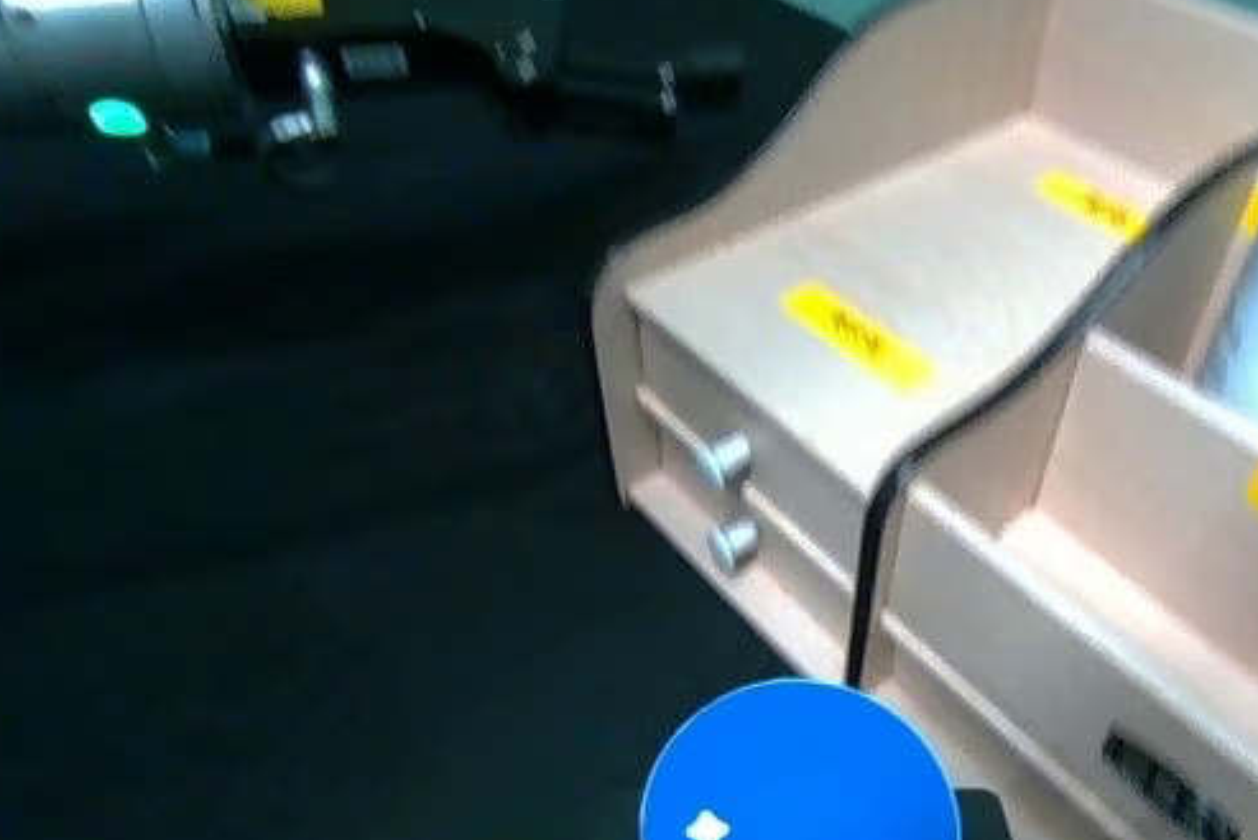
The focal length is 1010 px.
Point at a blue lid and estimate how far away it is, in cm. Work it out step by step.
Location: (799, 828)
Edge pixels: (641, 836), (958, 836)
Span in the image = 958 - 641 = 317 px
Physical span: about 4.5 cm
Depth = focal length * physical span / span in the image = 1010 * 4.5 / 317 = 14.3 cm
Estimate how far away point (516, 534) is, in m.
0.333
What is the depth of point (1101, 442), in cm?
24.5
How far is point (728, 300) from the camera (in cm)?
28.1
